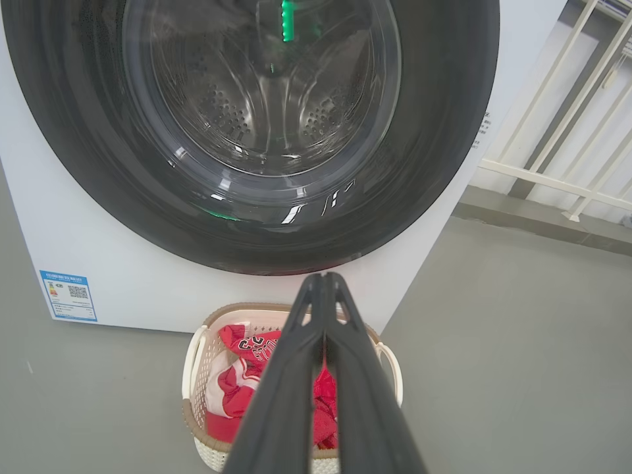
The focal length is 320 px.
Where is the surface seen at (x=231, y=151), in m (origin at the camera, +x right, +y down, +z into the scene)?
(-0.116, -0.118, 0.442)

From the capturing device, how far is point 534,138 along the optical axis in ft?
4.68

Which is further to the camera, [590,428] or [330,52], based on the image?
[590,428]

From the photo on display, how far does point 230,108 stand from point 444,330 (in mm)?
678

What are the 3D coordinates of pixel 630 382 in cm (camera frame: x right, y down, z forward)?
(78.9, 36.8, 76.2)

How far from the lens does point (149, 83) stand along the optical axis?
1.202 feet

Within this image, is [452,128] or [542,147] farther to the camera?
[542,147]

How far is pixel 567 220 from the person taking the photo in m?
1.54

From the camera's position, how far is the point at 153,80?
0.37m

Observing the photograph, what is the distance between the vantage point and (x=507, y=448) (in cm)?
55.9

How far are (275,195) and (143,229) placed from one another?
6.89 inches

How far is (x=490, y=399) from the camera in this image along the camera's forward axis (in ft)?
2.09

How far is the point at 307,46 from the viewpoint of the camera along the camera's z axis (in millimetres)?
358

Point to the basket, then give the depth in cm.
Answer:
[195,352], 41.9 cm

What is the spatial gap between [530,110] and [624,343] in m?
0.95

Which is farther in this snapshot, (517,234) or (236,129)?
(517,234)

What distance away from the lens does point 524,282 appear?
3.439 feet

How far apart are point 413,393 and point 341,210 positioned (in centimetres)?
40.5
